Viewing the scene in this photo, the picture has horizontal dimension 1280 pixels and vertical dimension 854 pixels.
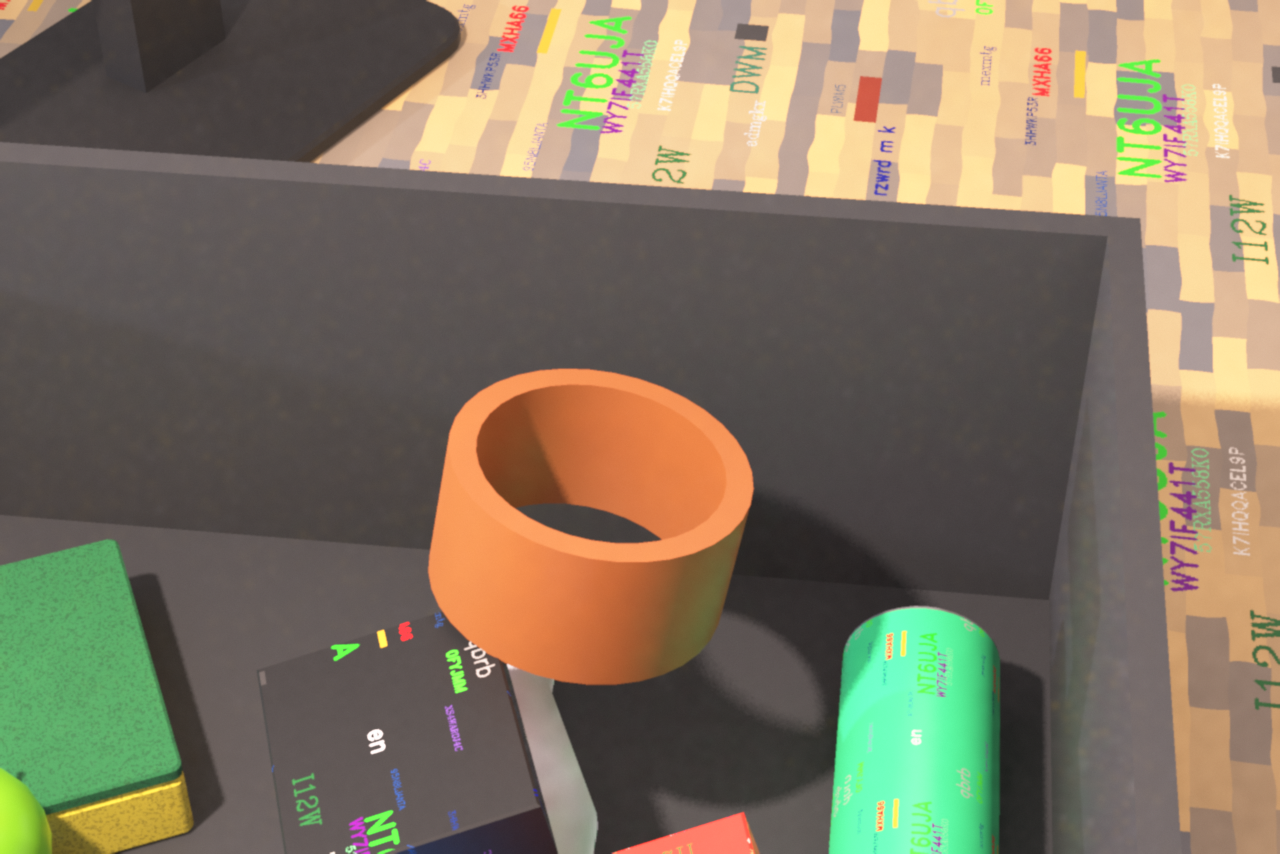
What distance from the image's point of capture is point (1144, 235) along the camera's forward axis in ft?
3.372

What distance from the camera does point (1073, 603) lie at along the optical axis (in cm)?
77.1

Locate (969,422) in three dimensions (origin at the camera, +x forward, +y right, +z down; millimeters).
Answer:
(809, 113, -2)

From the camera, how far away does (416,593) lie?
866mm

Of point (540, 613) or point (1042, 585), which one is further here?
point (1042, 585)

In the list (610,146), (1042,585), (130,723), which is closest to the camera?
(130,723)

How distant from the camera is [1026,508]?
83.3 cm

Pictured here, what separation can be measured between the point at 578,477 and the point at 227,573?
180mm

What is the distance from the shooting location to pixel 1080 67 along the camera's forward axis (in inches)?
44.28

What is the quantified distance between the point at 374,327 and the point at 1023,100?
41.6 centimetres

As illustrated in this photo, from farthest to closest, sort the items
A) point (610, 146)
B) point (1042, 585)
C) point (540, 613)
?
1. point (610, 146)
2. point (1042, 585)
3. point (540, 613)

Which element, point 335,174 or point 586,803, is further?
point 335,174

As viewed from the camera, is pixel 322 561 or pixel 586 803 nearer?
pixel 586 803

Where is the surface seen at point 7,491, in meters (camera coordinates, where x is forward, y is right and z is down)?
(0.888, -0.238, 0.024)

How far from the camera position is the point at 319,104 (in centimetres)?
108.7

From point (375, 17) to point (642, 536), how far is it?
1.269ft

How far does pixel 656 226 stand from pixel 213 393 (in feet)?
0.595

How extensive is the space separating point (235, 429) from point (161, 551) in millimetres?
64

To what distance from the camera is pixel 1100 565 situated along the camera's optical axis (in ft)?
2.293

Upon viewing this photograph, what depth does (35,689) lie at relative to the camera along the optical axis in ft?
2.581

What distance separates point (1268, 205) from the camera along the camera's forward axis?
41.08 inches

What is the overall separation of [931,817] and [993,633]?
0.463ft

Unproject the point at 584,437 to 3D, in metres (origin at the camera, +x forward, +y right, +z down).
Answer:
(0.749, -0.018, 0.003)
